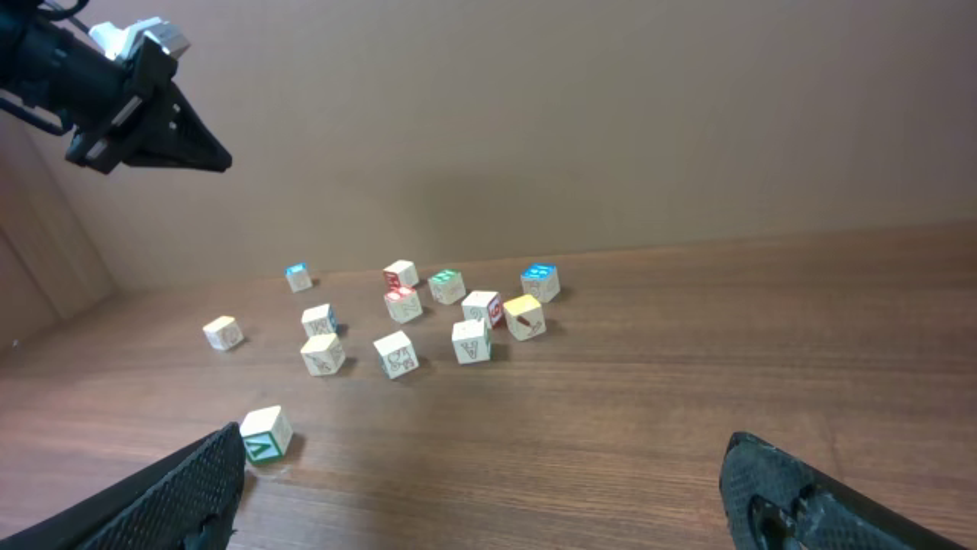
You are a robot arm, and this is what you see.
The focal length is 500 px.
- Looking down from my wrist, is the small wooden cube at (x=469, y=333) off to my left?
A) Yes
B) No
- A) Yes
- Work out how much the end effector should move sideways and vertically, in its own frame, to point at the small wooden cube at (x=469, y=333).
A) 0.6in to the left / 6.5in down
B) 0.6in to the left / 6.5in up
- A) 0.6in to the left / 6.5in down
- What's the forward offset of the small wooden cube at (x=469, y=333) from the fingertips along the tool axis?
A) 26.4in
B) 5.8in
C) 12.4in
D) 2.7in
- C) 12.4in
